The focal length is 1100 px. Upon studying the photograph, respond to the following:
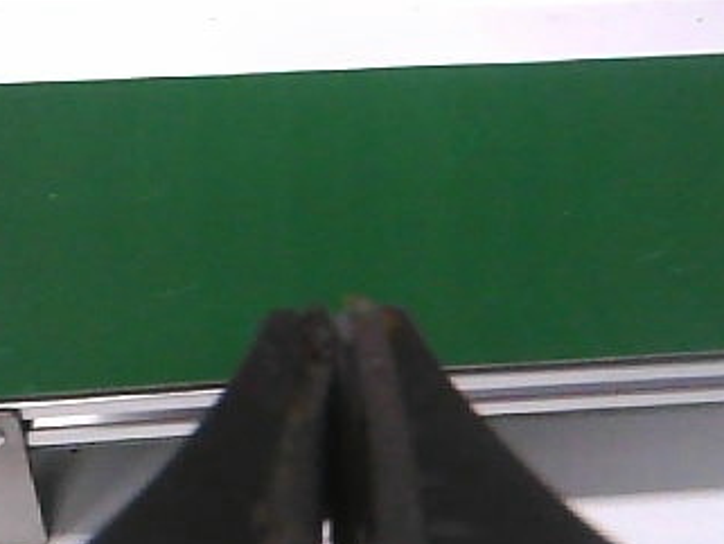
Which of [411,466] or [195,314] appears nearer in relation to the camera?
[411,466]

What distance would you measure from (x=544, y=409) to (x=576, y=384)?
1.4 centimetres

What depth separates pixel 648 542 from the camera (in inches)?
14.90

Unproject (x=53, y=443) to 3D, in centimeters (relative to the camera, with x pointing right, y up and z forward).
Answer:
(-9.1, -5.0, 33.2)

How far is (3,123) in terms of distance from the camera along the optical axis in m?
0.402

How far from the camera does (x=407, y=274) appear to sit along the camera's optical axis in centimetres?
35.9

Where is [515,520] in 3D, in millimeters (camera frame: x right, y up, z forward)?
(10, -17, 79)

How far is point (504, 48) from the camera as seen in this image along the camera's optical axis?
56.4 cm

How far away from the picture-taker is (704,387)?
0.350m

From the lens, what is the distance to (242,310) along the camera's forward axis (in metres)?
0.347

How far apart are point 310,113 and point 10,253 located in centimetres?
12.2

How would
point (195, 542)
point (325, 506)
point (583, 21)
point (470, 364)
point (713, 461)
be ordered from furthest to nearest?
point (583, 21)
point (713, 461)
point (470, 364)
point (325, 506)
point (195, 542)

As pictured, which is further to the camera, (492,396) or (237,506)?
(492,396)

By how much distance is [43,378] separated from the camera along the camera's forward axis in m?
0.326

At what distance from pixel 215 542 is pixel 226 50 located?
498mm

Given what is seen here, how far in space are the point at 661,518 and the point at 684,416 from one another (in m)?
0.044

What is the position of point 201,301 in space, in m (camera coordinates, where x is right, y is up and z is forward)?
(-0.050, -0.009, 0.349)

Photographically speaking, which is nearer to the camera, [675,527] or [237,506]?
[237,506]

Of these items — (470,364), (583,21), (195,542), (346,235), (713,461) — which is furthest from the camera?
(583,21)

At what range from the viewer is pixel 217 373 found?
0.331 m

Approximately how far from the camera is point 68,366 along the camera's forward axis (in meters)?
0.329

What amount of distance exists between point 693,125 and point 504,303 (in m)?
0.122

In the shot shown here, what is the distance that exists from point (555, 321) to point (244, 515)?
0.278m
